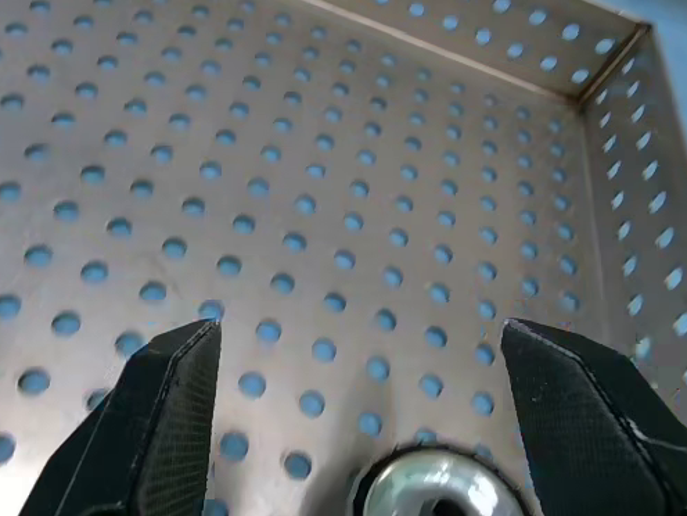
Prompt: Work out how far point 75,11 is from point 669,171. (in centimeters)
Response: ~21.9 cm

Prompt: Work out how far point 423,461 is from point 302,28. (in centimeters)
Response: ~17.7 cm

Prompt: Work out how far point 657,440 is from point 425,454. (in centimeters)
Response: ~5.6 cm

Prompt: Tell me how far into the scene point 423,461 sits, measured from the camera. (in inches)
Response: ~4.5 in

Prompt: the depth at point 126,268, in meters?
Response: ~0.140 m

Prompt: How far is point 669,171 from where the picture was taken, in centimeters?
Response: ~20.4 cm

